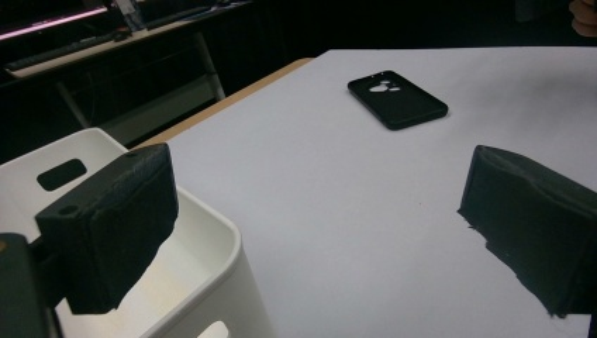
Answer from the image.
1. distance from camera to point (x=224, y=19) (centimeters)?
About 125.7 centimeters.
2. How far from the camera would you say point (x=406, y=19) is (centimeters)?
About 119.6 centimeters.
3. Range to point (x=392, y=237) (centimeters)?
About 23.8 centimeters.
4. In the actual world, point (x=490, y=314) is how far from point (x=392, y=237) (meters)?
About 0.079 meters.
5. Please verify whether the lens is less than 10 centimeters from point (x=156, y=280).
No.
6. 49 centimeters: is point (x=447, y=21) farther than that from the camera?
Yes.
